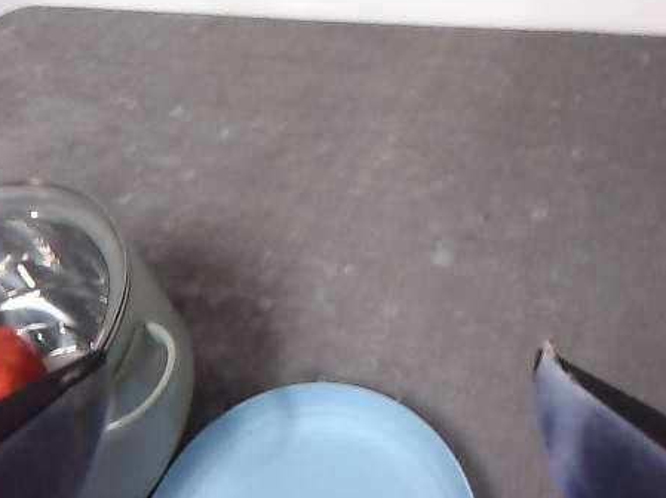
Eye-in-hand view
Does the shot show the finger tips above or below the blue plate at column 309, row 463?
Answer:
above
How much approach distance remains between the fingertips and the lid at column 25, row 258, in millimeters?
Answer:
337
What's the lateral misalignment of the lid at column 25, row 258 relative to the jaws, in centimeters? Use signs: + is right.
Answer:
-21.7
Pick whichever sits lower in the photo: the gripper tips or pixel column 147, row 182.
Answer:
the gripper tips
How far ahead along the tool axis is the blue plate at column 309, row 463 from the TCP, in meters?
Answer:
0.234
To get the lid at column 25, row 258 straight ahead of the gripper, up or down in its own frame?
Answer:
down
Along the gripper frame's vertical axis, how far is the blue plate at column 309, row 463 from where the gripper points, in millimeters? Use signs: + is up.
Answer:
-219
